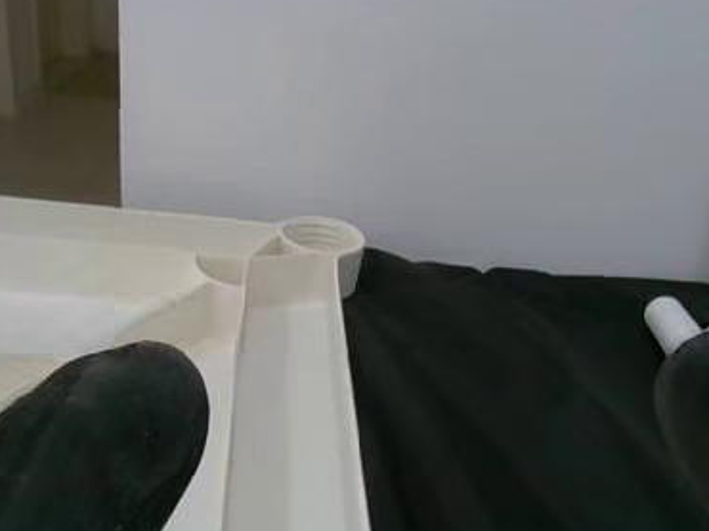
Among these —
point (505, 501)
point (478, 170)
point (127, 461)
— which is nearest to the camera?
point (127, 461)

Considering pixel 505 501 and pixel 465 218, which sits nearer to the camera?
pixel 505 501

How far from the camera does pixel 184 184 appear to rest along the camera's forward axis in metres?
0.524

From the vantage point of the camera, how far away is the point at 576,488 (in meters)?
0.329

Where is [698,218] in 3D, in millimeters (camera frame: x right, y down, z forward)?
(251, -34, 564)

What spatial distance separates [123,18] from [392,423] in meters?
0.294

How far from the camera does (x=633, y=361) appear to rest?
455 millimetres

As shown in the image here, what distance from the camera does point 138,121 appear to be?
1.650ft

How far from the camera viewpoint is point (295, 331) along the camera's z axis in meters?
0.384

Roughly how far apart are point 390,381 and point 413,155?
7.27 inches

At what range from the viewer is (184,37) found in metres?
0.484

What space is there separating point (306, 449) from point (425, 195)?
0.276 metres

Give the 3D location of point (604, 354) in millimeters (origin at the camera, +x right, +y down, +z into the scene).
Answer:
(149, 53, 456)

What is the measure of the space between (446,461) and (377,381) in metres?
0.069

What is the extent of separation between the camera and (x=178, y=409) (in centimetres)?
9.0

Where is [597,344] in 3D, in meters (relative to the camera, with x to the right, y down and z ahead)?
(0.149, 0.049, 0.469)

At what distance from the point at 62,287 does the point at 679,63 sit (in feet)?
1.331

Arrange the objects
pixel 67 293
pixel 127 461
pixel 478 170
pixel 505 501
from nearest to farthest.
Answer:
1. pixel 127 461
2. pixel 505 501
3. pixel 67 293
4. pixel 478 170

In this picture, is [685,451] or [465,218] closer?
[685,451]

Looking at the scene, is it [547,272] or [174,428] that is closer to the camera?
[174,428]

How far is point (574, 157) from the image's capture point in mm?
536

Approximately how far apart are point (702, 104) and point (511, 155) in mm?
133

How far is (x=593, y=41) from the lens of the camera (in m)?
0.502
